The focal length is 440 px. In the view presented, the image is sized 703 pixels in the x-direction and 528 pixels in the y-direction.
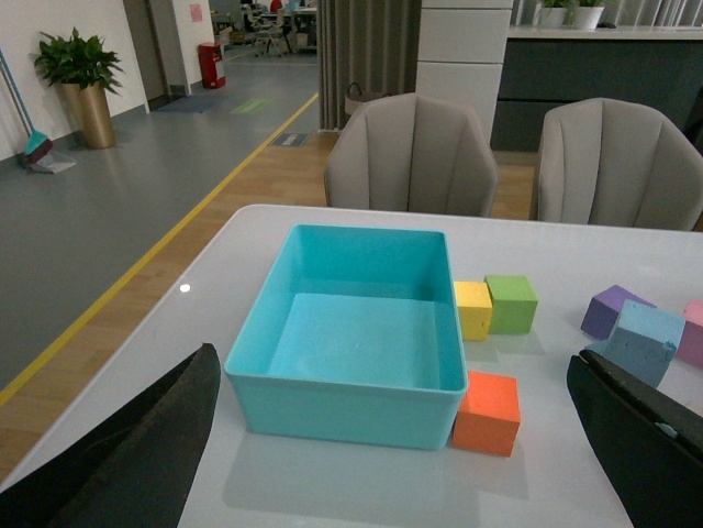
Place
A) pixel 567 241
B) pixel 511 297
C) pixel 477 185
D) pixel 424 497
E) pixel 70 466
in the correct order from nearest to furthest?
pixel 70 466 < pixel 424 497 < pixel 511 297 < pixel 567 241 < pixel 477 185

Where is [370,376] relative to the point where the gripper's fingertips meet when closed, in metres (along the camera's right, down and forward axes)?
(0.016, 0.110, 0.441)

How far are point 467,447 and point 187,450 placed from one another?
425 mm

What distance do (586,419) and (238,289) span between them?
665 millimetres

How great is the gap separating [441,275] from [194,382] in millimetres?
558

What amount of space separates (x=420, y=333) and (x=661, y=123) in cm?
82.6

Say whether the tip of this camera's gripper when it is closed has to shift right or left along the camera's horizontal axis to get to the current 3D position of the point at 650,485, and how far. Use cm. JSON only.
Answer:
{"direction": "right", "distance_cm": 4.4}

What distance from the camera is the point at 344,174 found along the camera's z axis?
103.2 centimetres

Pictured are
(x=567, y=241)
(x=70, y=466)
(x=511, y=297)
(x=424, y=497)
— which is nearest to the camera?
(x=70, y=466)

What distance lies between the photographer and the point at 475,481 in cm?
43.0

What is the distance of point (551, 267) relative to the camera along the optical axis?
0.78 m

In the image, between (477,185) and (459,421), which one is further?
(477,185)

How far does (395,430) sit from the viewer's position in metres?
0.44

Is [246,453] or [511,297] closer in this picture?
[246,453]

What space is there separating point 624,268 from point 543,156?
1.149ft

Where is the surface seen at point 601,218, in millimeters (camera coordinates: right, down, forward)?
(603, -124, 1047)

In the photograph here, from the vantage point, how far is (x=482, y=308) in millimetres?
567

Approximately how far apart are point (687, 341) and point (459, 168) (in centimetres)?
58.6

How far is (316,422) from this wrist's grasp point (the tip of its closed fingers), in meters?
0.37

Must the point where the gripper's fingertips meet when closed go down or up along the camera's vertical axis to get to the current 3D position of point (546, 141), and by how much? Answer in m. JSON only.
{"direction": "up", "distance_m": 0.317}

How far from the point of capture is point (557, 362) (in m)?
0.56

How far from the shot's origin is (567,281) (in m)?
0.73

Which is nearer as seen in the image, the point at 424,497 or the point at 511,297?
the point at 424,497

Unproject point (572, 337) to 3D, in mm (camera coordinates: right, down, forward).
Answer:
(309, 93, 607)

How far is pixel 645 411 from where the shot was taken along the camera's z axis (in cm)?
7.8

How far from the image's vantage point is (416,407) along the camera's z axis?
1.343 ft

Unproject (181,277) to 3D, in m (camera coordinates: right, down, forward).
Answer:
(-0.289, 0.013, 0.750)
